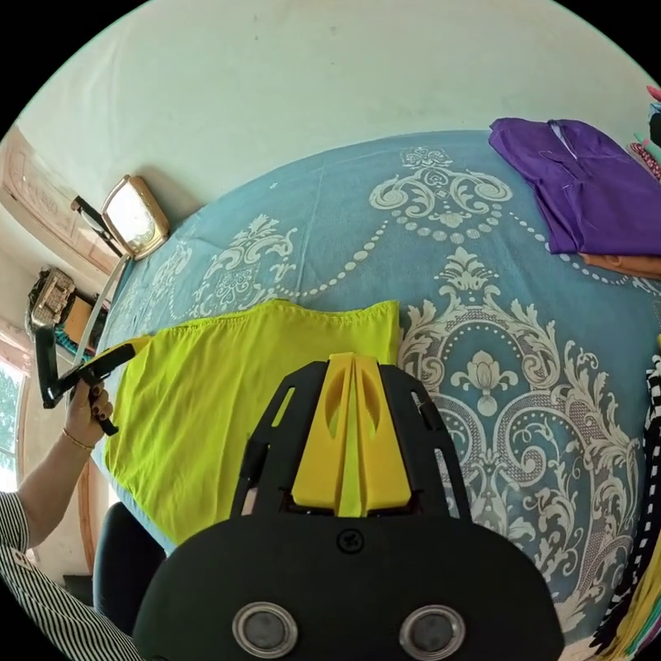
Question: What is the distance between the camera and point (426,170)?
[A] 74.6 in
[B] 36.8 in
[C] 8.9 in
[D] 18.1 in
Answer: D

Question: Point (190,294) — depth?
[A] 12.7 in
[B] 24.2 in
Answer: B

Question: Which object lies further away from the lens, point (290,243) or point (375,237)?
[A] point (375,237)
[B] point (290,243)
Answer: B

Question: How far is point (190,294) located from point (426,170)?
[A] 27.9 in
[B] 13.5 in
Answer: A

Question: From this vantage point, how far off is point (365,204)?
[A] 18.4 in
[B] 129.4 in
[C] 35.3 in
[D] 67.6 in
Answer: A

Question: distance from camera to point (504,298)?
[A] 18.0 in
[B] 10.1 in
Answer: B

